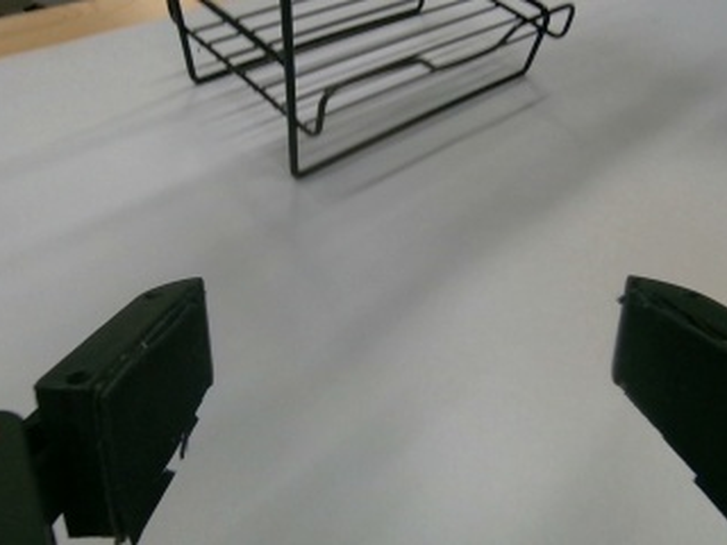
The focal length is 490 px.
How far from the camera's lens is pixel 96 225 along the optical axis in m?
0.220

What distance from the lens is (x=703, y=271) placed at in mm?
240

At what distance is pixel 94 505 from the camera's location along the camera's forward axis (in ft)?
0.207

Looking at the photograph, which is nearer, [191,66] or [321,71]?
[191,66]

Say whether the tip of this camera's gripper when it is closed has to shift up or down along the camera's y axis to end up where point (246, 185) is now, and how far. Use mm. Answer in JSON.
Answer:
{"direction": "up", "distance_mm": 50}

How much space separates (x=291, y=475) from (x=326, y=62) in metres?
0.263

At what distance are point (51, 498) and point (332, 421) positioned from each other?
0.119 m

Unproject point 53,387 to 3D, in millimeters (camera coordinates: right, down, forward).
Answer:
(-39, 14, 60)

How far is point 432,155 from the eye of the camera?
0.275 m

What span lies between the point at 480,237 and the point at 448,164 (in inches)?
2.13

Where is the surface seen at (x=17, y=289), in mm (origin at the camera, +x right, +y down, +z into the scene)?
(-140, 7, 196)

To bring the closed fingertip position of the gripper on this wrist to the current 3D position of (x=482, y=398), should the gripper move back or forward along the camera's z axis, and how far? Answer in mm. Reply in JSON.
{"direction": "forward", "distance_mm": 74}

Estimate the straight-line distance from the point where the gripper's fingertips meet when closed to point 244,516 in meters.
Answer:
0.093

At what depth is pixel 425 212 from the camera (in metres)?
0.247

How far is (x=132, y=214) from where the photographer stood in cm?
22.6

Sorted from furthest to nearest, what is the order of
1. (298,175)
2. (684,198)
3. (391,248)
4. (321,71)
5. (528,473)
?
(321,71)
(684,198)
(298,175)
(391,248)
(528,473)

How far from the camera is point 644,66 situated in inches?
14.38

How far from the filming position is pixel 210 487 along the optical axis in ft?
0.515

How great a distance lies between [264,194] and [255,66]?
119mm

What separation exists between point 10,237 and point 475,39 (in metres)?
0.327

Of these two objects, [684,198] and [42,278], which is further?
[684,198]

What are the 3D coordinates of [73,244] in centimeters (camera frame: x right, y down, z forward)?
(-12.7, -1.2, 21.2)

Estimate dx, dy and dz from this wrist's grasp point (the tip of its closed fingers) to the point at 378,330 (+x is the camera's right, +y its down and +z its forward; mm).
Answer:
(-3, 17, 88)

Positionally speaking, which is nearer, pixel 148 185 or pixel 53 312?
pixel 53 312

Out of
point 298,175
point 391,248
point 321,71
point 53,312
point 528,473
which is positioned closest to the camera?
point 528,473

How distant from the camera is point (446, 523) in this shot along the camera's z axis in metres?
0.158

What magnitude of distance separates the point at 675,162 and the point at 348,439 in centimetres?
25.9
